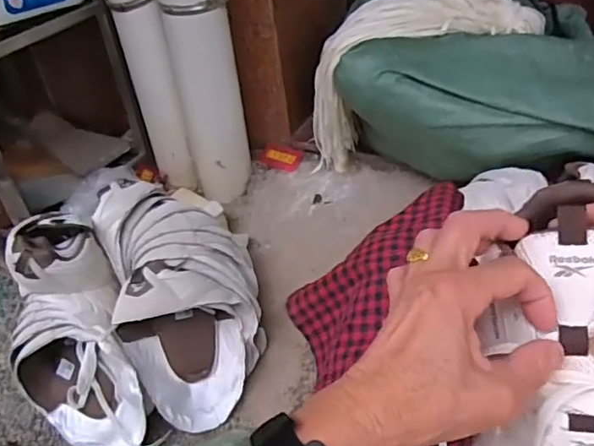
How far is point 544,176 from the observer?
0.85 meters

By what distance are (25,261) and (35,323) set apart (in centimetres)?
10.1

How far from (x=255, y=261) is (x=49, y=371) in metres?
0.38

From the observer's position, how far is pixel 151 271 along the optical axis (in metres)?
0.85

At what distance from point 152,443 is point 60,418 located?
164 mm

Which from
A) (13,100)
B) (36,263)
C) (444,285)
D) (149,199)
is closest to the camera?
(444,285)

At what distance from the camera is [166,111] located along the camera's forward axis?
1104 millimetres

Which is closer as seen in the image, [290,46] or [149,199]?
[149,199]

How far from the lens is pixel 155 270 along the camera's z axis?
854 millimetres

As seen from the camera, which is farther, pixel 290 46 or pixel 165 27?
pixel 290 46

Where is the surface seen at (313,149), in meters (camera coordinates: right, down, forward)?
(0.034, -0.149, 1.162)

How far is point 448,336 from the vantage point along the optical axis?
0.29 m

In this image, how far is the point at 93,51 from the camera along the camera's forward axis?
142.8 centimetres

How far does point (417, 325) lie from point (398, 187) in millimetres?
782

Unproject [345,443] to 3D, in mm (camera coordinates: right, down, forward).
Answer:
(23, 106, 275)

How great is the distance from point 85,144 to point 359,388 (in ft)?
3.79

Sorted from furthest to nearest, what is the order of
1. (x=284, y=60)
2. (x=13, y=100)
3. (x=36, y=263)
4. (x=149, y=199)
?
(x=13, y=100) > (x=284, y=60) > (x=149, y=199) > (x=36, y=263)

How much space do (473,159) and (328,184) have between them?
295mm

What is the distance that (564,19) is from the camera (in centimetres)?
109.3

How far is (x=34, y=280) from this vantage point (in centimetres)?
86.2

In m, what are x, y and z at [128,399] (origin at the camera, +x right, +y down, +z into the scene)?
(-0.248, 0.260, 0.841)

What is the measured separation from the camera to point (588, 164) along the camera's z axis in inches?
32.53
